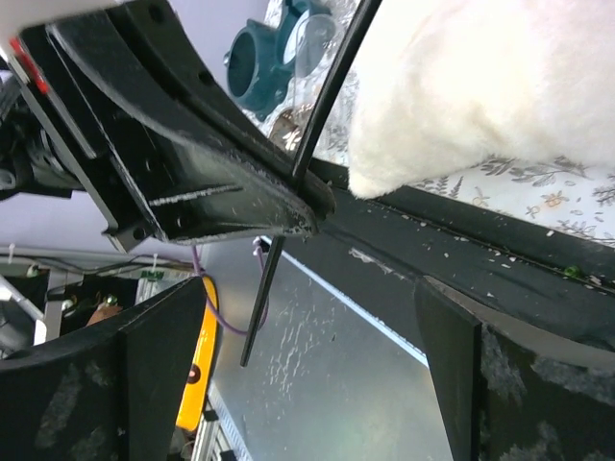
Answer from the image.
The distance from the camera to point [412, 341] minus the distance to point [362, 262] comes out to -7.5 cm.
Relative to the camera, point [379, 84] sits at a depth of 31.5 cm.
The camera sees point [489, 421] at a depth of 8.6 cm.
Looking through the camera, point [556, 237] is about 29.0 cm away.
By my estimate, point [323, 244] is 52.3 cm from the camera.
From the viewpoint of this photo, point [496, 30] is 22.7 cm away.
